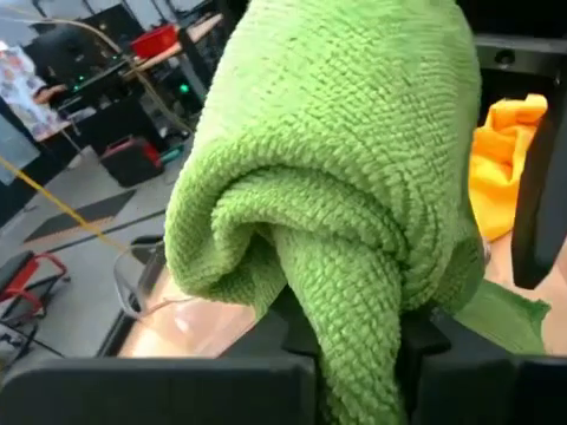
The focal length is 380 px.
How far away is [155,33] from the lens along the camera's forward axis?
436.0 centimetres

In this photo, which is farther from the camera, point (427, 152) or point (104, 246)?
point (104, 246)

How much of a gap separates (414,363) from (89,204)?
15.689 ft

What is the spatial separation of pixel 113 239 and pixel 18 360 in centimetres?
109.9

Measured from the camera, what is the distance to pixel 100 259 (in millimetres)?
3071

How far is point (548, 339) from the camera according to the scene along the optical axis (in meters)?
0.293

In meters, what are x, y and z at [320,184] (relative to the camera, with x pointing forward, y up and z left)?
(0.075, 0.005, -0.007)

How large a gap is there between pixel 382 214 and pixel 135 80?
481.2cm

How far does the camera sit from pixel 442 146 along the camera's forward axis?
0.262 ft

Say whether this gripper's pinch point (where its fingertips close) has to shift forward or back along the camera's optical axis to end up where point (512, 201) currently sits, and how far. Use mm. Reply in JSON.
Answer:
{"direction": "forward", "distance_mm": 281}

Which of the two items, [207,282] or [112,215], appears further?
[112,215]

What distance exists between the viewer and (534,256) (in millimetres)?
91

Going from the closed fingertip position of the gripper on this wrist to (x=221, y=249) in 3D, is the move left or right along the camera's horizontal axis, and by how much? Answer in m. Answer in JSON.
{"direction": "left", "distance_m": 0.032}

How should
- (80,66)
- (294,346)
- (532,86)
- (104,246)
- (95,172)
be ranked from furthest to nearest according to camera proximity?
(95,172), (80,66), (104,246), (532,86), (294,346)

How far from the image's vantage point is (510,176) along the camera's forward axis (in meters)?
0.397

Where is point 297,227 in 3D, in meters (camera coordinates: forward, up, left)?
(0.076, -0.003, -0.003)

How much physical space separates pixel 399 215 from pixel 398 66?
0.113 ft

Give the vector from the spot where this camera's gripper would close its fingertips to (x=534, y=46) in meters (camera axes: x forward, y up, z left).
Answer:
(0.012, 0.075, -0.065)

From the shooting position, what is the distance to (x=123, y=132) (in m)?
4.204

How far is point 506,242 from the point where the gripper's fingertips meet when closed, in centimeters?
34.4

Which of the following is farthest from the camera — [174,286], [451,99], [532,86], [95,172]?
[95,172]

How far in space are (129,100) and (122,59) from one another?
2.020 ft

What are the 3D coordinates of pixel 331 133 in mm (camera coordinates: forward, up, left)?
(75, 15, -9)

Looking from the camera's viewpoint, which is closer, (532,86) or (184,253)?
(184,253)

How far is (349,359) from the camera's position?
0.064m

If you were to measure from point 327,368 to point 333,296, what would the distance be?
1.2cm

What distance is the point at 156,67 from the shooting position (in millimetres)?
4538
